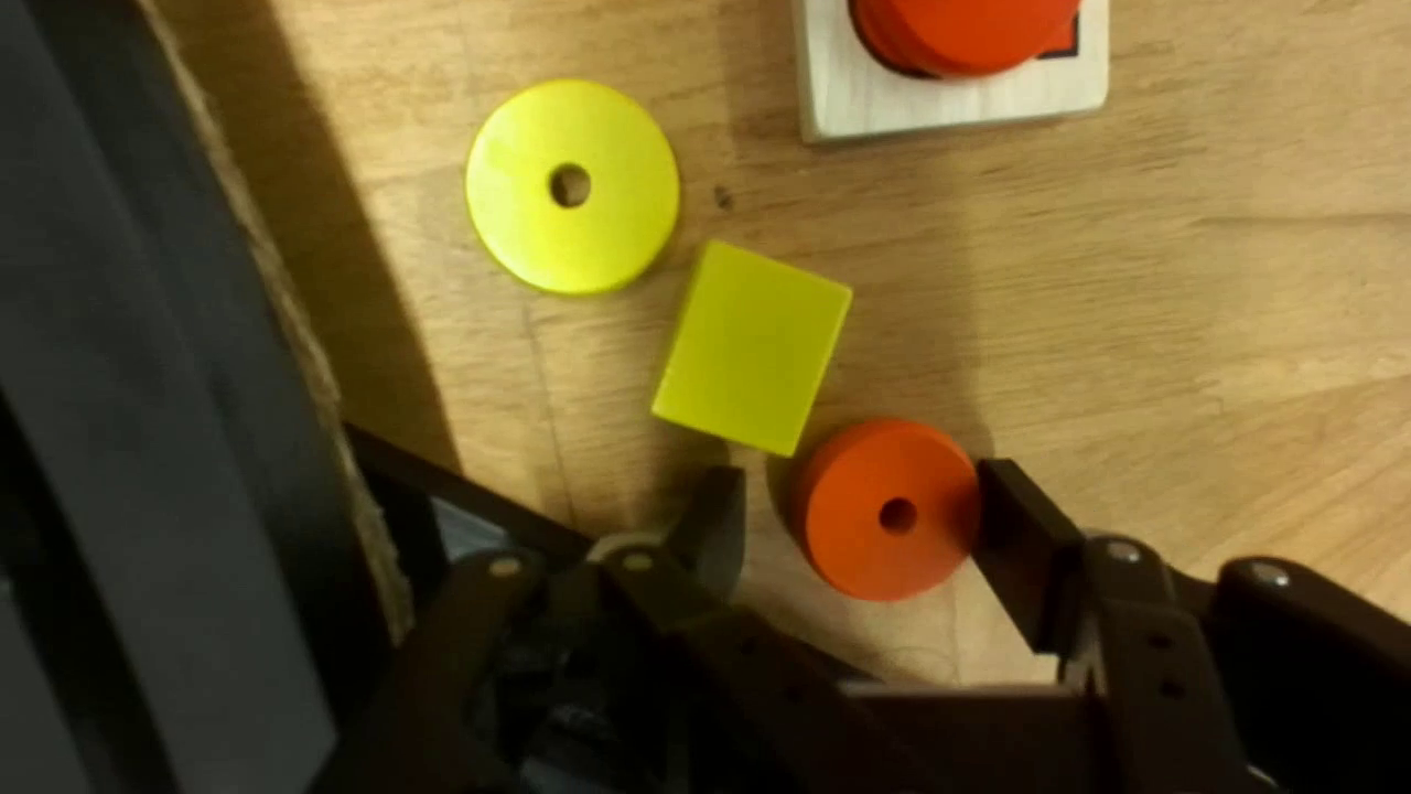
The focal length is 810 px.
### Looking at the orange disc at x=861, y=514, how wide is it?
About 3.6 centimeters.

